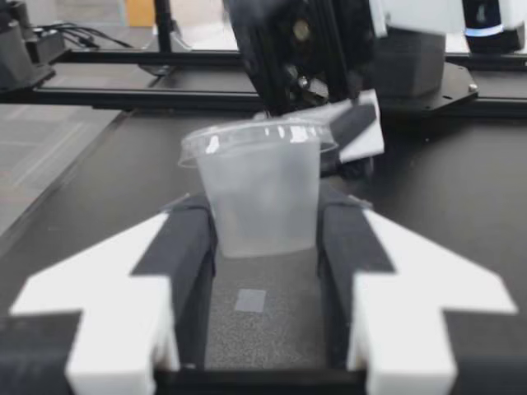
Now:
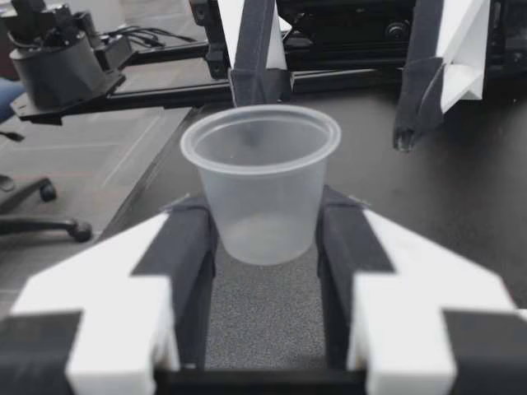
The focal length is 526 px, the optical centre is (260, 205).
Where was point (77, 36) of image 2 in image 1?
[9, 24]
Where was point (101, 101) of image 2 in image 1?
[26, 93]
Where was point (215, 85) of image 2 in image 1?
[150, 91]
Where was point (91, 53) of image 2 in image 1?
[22, 43]
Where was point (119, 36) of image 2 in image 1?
[54, 31]
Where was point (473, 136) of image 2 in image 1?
[389, 167]
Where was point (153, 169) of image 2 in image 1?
[76, 166]
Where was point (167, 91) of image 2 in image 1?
[98, 92]
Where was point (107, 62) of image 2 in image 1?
[38, 55]
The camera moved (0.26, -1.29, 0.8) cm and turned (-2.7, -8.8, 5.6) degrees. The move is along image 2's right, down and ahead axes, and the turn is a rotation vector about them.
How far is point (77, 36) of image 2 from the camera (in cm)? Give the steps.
Same point in image 1: (9, 24)
Lens distortion: small
With the camera's turn undone = (9, 24) rotated by (2.7, 8.8, -5.6) degrees = (82, 28)
Shift in y = 28 - 36 = -8 px, too small to triangulate
Depth by eye ≈ 67.4 cm
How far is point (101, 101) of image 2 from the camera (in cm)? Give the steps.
Same point in image 1: (26, 93)
Lens distortion: small
With the camera's turn undone = (26, 93) rotated by (2.7, 8.8, -5.6) degrees = (105, 92)
Shift in y = 92 - 101 = -9 px, too small to triangulate
Depth by eye ≈ 68.1 cm
